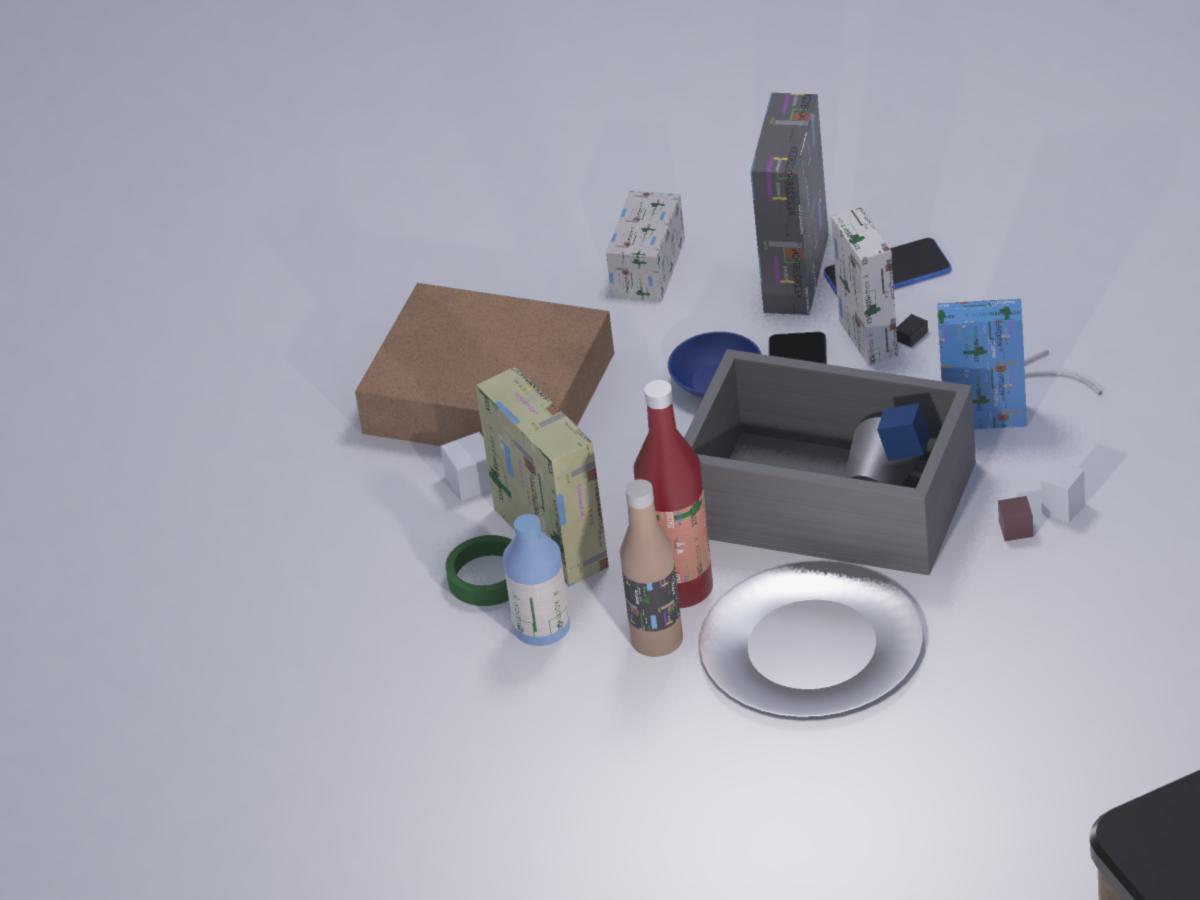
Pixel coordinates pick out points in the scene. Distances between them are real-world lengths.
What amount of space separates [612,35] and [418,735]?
1.323 m

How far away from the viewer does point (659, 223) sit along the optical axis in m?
5.478

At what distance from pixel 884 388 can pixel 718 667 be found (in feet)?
1.373

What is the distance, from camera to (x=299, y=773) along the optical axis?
16.132 ft

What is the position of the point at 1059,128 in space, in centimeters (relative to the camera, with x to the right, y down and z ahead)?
(59.1, -41.4, 566.3)

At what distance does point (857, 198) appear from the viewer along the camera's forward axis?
5.595m

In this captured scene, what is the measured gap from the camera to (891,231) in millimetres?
5538

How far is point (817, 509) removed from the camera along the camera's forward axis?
504.9cm

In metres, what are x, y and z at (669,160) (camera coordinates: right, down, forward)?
(0.090, -0.374, 5.691)

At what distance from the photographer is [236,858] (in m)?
4.828

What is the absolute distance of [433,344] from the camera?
5349 millimetres

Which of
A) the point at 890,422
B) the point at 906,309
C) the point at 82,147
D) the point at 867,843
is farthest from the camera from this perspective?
the point at 82,147

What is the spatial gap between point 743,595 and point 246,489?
2.124 ft

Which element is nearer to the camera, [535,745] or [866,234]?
[535,745]

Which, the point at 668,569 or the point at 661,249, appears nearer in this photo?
the point at 668,569

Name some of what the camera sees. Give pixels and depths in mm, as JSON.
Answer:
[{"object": "plate", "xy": [811, 638], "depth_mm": 4995}, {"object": "box", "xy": [986, 358], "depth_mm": 5167}]

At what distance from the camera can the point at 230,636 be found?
5.096 m

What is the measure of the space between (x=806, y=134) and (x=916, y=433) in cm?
47.1
